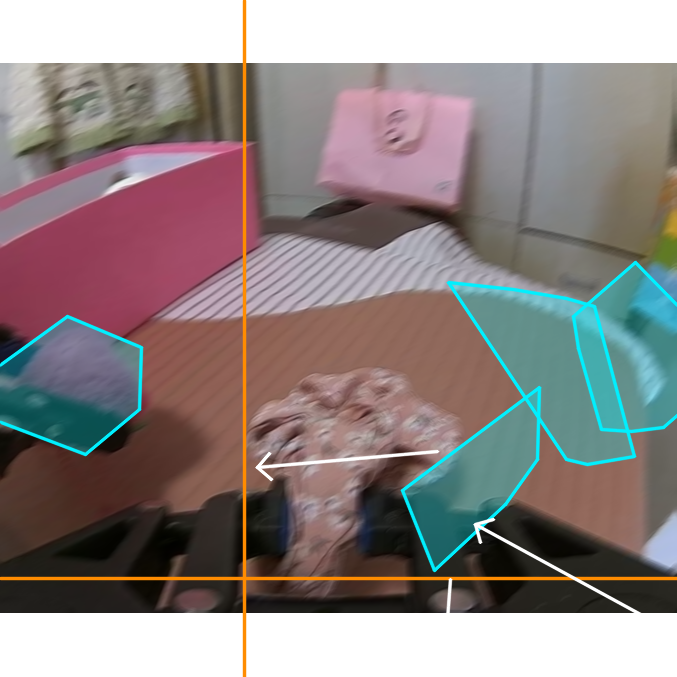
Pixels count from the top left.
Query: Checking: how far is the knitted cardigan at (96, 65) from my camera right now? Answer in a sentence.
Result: The knitted cardigan at (96, 65) sits about 33.3 inches away.
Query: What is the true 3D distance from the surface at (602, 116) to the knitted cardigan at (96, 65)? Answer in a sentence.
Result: The distance is about 48.7 inches.
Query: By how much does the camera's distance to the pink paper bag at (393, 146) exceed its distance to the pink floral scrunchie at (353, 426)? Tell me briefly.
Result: 29.6 inches behind.
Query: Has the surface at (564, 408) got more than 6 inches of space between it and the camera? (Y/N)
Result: Y
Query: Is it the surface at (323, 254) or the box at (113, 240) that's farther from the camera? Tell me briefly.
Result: the surface at (323, 254)
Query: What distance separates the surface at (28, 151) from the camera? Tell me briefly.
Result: About 32.4 inches from the camera.
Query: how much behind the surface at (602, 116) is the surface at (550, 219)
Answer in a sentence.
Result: I'd say 7.2 inches.
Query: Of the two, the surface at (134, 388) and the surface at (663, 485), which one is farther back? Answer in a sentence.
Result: I think the surface at (663, 485).
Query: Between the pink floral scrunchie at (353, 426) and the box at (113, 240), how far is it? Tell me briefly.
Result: Just about 9.4 inches.
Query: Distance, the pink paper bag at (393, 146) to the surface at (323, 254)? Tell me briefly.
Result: 22.7 inches
